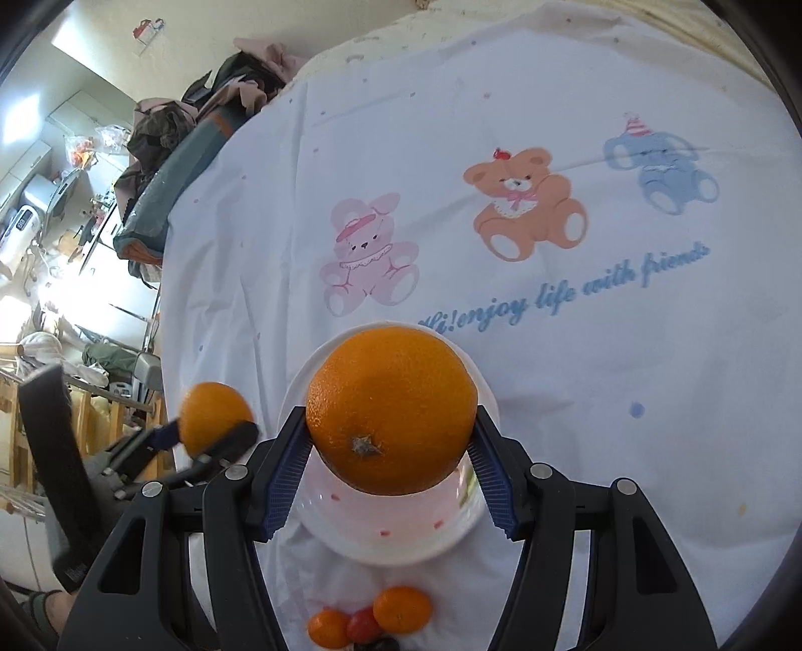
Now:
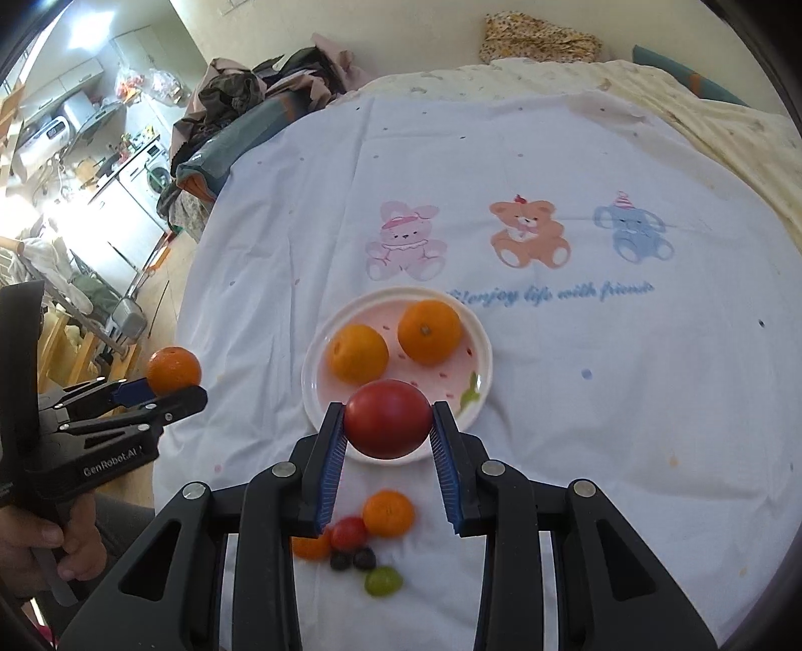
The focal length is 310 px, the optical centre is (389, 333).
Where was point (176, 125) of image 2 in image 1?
[117, 185]
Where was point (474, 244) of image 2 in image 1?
[453, 236]
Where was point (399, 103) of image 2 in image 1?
[335, 79]
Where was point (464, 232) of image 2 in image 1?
[437, 221]
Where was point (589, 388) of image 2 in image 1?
[643, 432]
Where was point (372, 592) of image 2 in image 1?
out of view
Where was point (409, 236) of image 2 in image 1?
[368, 243]
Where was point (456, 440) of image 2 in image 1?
on the gripper
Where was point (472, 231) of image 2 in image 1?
[448, 217]
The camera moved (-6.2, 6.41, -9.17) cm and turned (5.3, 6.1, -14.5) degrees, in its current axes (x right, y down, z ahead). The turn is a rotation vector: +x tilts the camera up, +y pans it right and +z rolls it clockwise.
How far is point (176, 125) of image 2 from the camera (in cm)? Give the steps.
In image 1: (117, 185)
Lens distortion: too large to triangulate
Depth ~ 58.0 cm
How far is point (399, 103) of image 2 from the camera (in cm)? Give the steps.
In image 1: (335, 79)
Lens distortion: too large to triangulate
Depth ~ 63.3 cm
